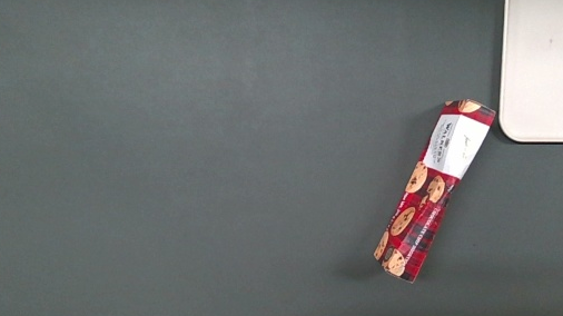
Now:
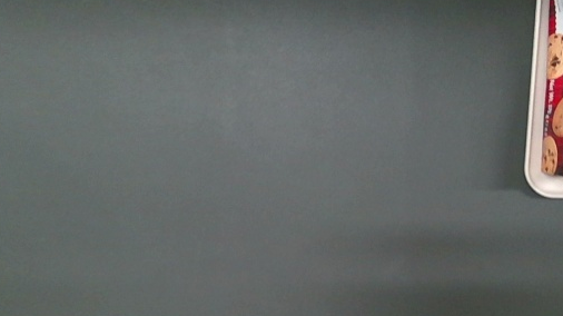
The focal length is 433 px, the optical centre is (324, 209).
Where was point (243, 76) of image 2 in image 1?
[261, 39]
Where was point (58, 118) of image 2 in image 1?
[94, 77]
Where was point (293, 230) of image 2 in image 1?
[305, 174]
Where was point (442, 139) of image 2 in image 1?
[431, 94]
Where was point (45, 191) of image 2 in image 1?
[79, 144]
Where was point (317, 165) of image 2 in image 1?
[326, 116]
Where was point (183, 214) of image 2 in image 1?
[207, 162]
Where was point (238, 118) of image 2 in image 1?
[257, 76]
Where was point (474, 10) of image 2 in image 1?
out of view
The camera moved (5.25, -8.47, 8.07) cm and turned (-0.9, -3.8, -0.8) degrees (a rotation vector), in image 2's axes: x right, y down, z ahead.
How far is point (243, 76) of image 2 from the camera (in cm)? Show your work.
In image 1: (261, 39)
Lens distortion: small
Without the rotation = (261, 39) rotated by (0.9, 3.8, 0.8) degrees = (292, 32)
Disparity in x = 292 − 243 = 49 px
Pixels from centre = 292 − 324 = -32 px
Depth = (focal length × move right − pixels from centre × move ahead) ÷ disparity = (433 × 5.25 − (-32) × 8.07) ÷ 49 = (2273.25 − (-258.24)) ÷ 49 = 2531.49 ÷ 49 = 51.7 cm
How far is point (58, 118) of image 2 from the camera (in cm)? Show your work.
In image 1: (94, 77)
Lens distortion: small
Without the rotation = (94, 77) rotated by (0.9, 3.8, 0.8) degrees = (130, 71)
Disparity in x = 130 − 58 = 72 px
Pixels from centre = 130 − 324 = -194 px
Depth = (focal length × move right − pixels from centre × move ahead) ÷ disparity = (433 × 5.25 − (-194) × 8.07) ÷ 72 = (2273.25 − (-1565.58)) ÷ 72 = 3838.83 ÷ 72 = 53.3 cm
